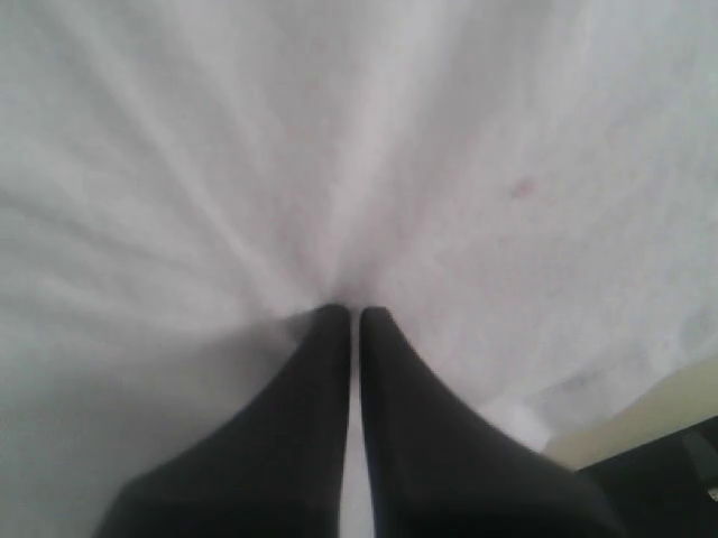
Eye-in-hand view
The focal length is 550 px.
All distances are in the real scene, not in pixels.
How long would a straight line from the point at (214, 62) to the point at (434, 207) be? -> 58 mm
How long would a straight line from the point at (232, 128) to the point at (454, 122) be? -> 45 mm
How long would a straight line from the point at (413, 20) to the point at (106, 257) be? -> 72 mm
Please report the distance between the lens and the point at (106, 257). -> 107 mm
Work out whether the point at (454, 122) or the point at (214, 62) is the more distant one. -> the point at (454, 122)
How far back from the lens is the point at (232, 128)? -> 102 mm
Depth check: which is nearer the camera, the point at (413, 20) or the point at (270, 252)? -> the point at (413, 20)
